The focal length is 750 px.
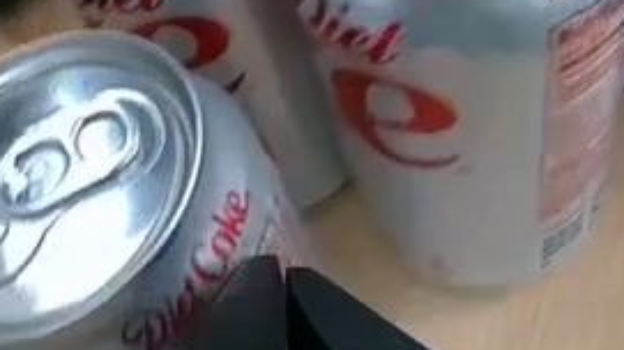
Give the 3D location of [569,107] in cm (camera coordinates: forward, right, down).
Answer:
(15.4, 5.1, -1.4)

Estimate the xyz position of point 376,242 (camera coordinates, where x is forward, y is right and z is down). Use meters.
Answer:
(0.226, 0.018, 0.020)

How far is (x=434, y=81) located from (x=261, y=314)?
0.073m

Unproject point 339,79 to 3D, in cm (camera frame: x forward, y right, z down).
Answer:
(15.5, 0.5, -2.0)

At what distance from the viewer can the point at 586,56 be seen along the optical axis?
144 millimetres

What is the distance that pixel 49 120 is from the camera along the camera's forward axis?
12.4 cm

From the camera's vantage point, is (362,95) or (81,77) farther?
(362,95)

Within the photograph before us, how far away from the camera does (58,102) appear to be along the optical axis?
0.126 m

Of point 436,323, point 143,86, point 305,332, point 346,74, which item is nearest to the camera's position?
point 305,332

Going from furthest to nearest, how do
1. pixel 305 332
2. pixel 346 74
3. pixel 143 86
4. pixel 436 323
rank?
pixel 436 323, pixel 346 74, pixel 143 86, pixel 305 332

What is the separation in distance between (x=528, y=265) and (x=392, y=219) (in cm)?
3.8

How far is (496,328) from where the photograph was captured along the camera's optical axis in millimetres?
207

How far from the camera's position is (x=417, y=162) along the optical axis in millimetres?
167

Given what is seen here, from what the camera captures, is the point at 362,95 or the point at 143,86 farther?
the point at 362,95

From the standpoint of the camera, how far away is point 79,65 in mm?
129

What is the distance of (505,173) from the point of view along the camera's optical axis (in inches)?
6.58

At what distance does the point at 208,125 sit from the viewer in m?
0.118

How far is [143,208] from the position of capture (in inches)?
4.35

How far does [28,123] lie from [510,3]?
85 millimetres

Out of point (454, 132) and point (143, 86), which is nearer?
point (143, 86)

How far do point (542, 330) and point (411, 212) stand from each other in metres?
0.051

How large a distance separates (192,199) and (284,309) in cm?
2.8

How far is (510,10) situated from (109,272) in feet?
0.261
